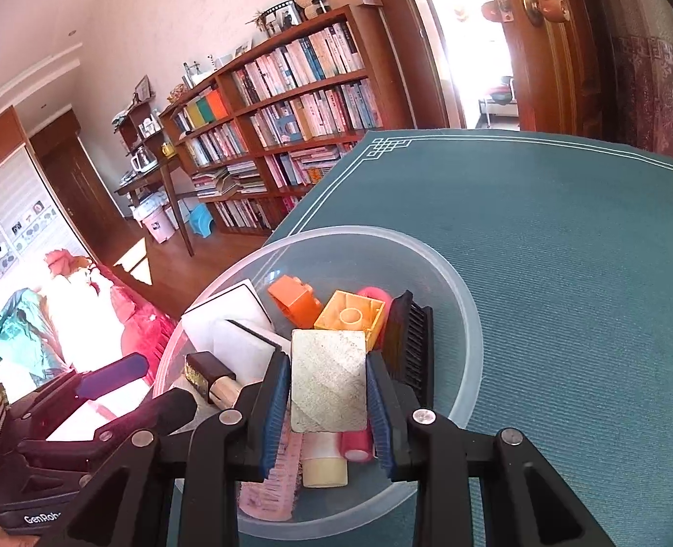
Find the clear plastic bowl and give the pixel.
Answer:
(466, 348)

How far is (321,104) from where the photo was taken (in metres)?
1.110

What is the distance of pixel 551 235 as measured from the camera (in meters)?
0.203

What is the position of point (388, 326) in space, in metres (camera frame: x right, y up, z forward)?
(0.029, -0.030, 0.165)

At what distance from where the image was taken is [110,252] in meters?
3.216

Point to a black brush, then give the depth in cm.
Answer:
[408, 343], 15.2 cm

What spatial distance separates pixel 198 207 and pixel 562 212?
2.457 metres

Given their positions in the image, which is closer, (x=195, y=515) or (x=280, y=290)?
(x=195, y=515)

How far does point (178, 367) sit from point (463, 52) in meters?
3.074

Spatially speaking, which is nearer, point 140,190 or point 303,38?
point 303,38

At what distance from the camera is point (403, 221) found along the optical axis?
279 mm

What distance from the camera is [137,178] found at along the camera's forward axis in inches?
78.57

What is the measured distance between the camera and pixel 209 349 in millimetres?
192

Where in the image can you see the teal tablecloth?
(570, 250)

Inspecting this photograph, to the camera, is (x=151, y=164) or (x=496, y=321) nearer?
(x=496, y=321)

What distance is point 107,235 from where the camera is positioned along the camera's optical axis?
3624 mm

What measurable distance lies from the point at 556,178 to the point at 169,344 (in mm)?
415

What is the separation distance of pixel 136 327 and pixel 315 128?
1.150 m

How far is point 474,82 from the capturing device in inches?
85.47

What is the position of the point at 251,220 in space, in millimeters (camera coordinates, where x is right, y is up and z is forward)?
(-571, 360, 1942)
